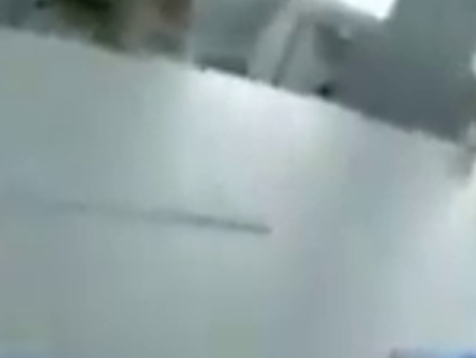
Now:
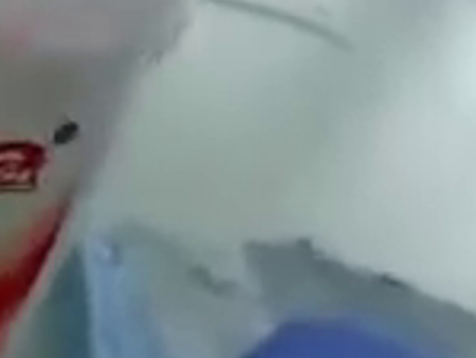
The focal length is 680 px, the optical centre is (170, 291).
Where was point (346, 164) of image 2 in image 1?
[215, 321]
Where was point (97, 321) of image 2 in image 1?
out of view
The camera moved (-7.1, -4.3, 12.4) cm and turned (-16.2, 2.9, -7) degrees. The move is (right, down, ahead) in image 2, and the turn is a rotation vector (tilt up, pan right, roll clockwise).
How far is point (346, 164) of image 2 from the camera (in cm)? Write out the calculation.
Same point in image 1: (215, 321)
Lens distortion: too large to triangulate
Depth by eye ≈ 31.3 cm
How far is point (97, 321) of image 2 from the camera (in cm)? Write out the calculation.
Same point in image 1: out of view, so can't triangulate
Depth by eye ≈ 14.6 cm
